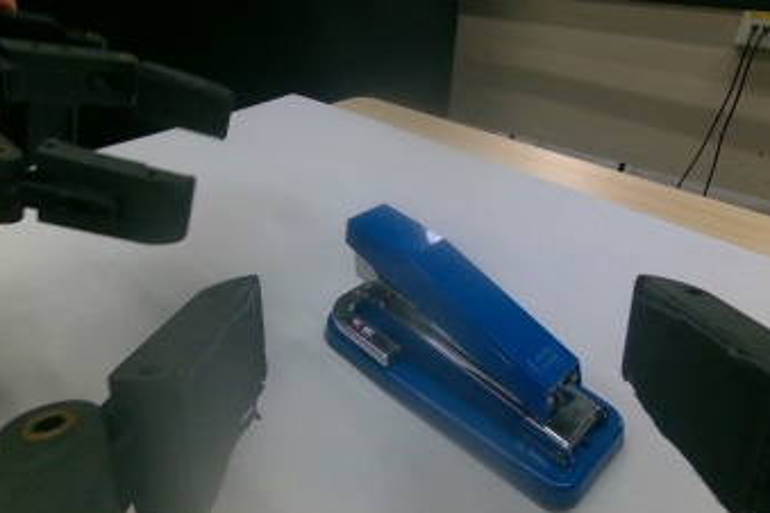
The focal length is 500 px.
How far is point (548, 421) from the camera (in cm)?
17.4
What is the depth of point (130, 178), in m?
0.135
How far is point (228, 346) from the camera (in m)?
0.080
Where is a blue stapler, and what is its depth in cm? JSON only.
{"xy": [430, 330], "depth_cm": 20.5}
